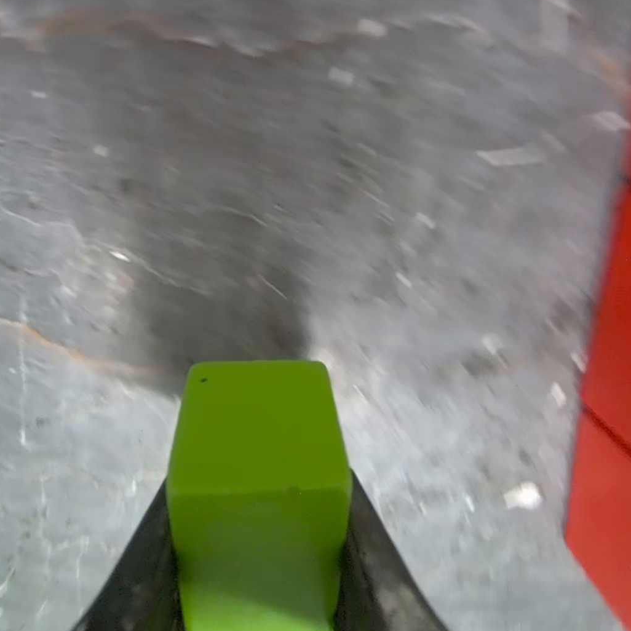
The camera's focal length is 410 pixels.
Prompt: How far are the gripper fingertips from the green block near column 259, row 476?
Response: 0.028 m.

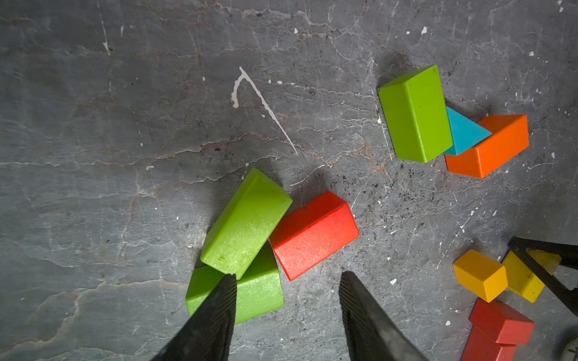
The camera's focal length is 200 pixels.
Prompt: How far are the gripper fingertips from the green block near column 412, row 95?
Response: 0.140 m.

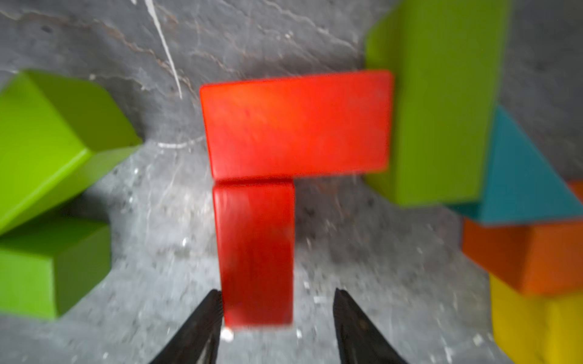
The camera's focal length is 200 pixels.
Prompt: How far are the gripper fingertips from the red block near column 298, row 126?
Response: 0.074 m.

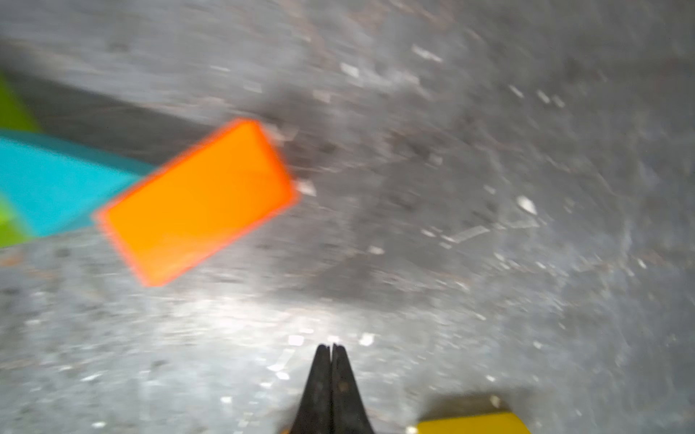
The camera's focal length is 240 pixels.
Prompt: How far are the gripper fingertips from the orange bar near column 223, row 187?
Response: 0.073 m.

